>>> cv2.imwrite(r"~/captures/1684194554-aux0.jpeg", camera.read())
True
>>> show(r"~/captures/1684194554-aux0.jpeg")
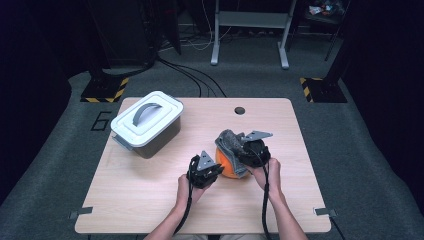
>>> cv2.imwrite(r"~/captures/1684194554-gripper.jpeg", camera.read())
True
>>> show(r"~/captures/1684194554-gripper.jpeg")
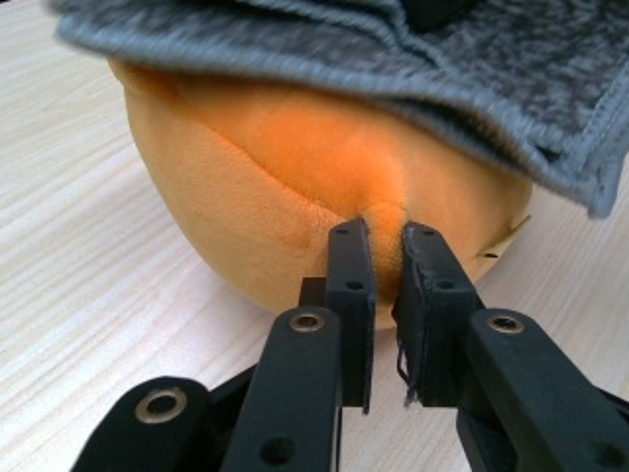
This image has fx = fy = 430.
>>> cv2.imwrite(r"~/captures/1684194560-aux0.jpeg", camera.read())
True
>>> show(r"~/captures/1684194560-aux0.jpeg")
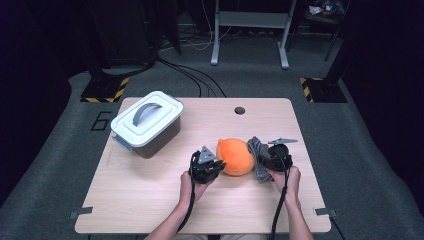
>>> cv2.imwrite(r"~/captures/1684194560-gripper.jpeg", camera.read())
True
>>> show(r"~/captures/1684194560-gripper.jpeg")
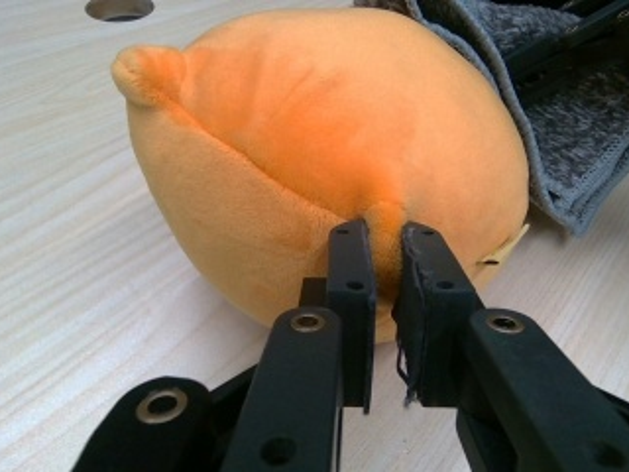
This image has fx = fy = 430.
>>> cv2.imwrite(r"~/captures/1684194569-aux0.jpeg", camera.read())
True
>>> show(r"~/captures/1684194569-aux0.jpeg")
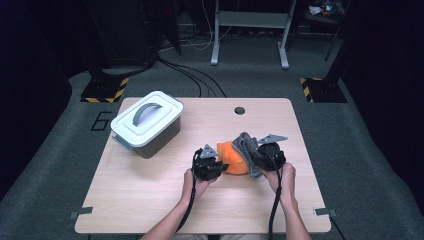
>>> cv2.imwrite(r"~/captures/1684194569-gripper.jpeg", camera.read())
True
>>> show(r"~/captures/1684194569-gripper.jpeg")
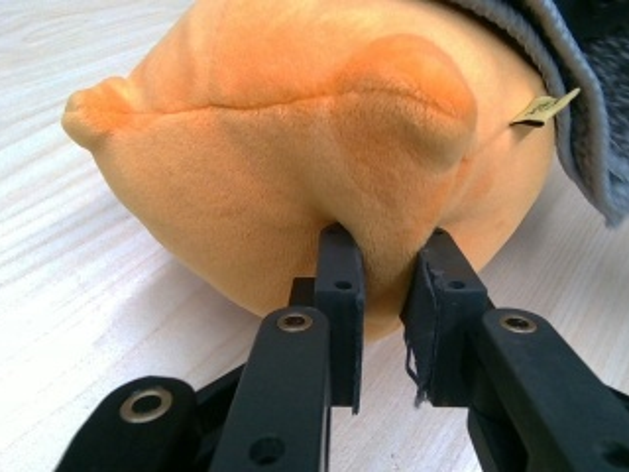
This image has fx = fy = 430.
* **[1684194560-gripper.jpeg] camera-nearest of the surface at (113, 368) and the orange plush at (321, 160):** The orange plush at (321, 160).
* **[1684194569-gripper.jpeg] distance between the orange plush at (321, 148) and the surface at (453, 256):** 0.035 meters.
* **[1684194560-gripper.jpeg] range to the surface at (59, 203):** 0.215 meters.
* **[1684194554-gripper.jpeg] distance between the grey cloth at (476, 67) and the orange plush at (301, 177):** 0.053 meters.
